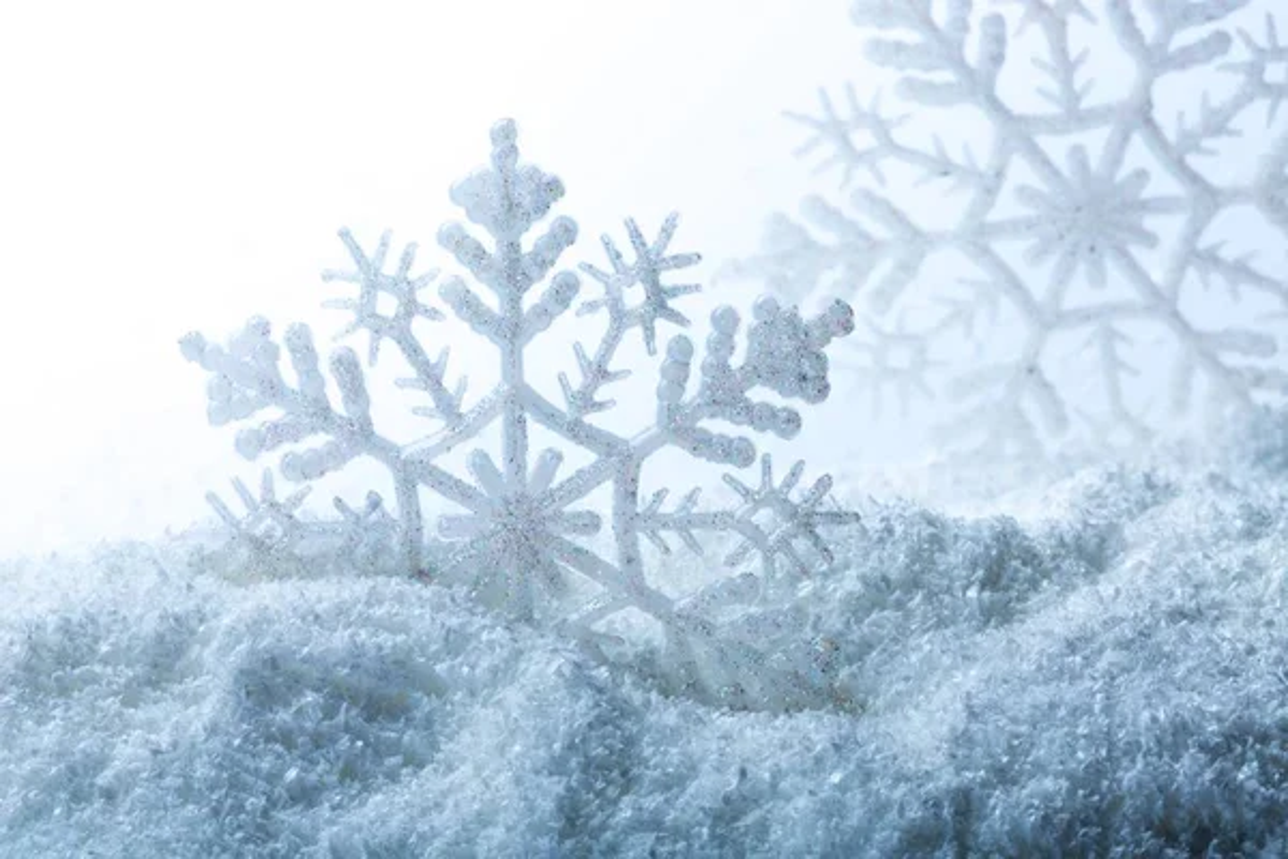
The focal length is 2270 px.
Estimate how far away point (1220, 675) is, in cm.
27.0
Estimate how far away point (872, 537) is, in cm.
31.8
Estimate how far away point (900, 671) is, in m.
0.290
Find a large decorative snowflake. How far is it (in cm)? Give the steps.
Position in the image: (518, 484)
Edge pixels: (189, 336), (853, 516)
Size in pixels = √((853 − 189)² + (516 − 336)²) = 688 px
True size ≈ 9.0 cm
Depth = focal length × true size / size in pixels = 2270 × 9.0 / 688 = 29.7 cm
